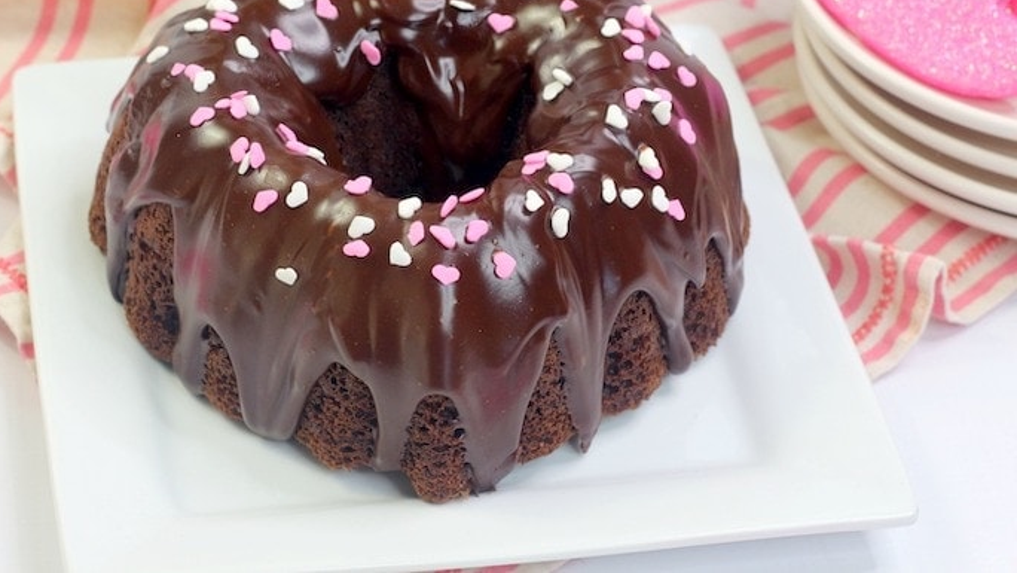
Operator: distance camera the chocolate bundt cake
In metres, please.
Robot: 0.695 metres
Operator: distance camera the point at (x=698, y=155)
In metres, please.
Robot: 0.731 metres
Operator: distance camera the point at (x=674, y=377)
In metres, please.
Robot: 0.748 metres
